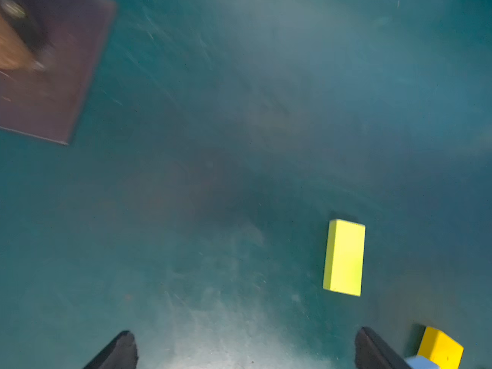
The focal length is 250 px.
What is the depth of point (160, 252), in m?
0.21
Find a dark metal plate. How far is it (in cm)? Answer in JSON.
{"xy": [28, 102], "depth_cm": 21.2}
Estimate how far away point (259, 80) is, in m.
0.26
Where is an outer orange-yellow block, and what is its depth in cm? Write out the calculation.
Pixel: (346, 235)
Edge pixels: (326, 255), (362, 259)
Span in pixels = √((362 − 326)² + (259 − 255)²) = 36 px
Physical span ≈ 3.2 cm
Depth = focal length × physical span / span in pixels = 250 × 3.2 / 36 = 22.2 cm
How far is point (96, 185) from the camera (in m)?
0.21
